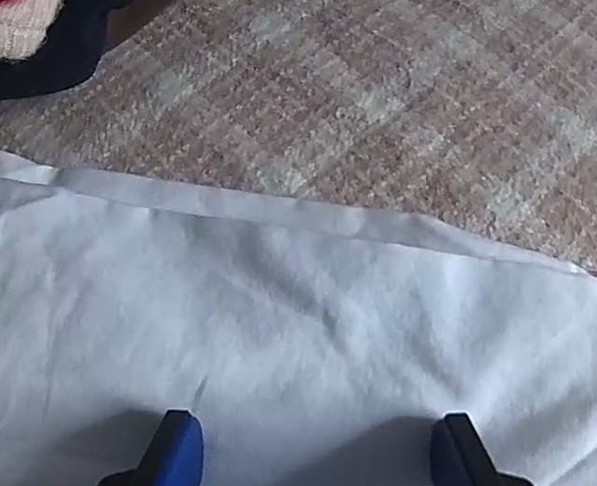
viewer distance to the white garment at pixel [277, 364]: 13 cm
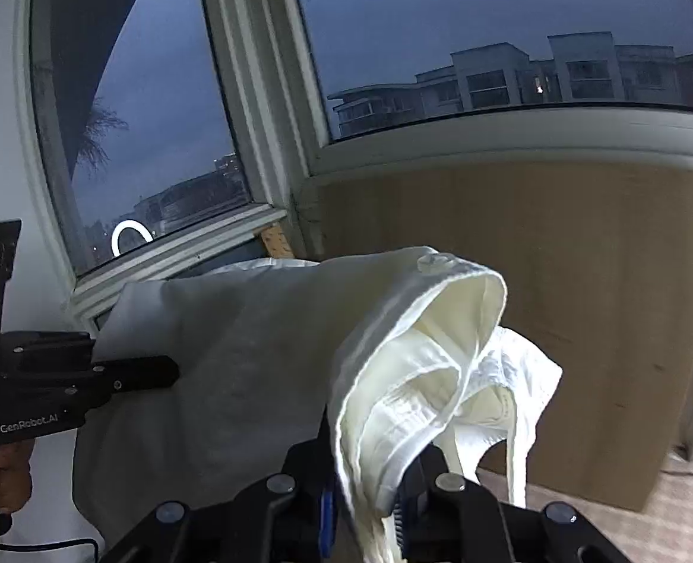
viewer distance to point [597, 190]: 28 cm
